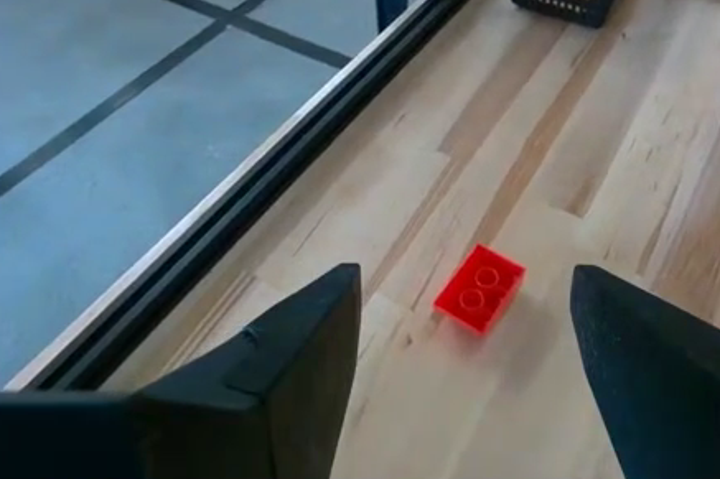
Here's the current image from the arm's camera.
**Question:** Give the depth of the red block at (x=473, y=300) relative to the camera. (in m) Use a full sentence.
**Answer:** The camera sees the red block at (x=473, y=300) at a depth of 0.291m.

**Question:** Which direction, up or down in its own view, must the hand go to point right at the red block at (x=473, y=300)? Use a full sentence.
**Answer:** Pointing the TCP at the red block at (x=473, y=300) means moving it in the image down.

